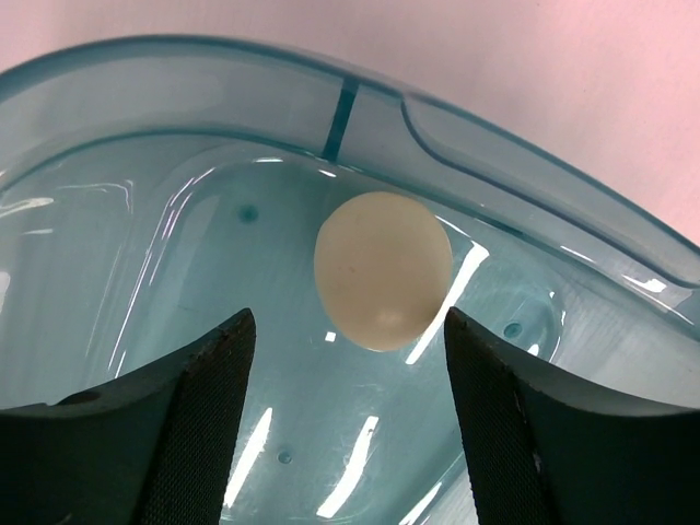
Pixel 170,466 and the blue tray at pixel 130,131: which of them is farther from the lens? The blue tray at pixel 130,131.
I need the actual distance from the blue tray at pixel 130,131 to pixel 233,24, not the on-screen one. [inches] 2.2 in.
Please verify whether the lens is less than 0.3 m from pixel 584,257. Yes.
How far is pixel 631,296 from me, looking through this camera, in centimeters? 19.0 cm.
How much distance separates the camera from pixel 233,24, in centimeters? 14.7 cm.
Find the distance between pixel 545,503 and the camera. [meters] 0.075 m.
